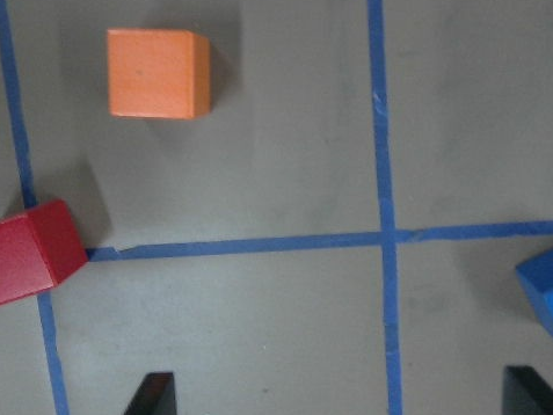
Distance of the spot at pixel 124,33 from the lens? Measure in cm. 30.2 centimetres
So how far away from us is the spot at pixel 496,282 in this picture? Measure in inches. 14.5 inches
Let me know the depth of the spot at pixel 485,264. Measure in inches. 14.4 inches
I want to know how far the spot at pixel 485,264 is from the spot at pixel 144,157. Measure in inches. 9.6 inches
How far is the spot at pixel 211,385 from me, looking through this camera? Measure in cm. 40.1 centimetres
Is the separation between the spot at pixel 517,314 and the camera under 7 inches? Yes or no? No
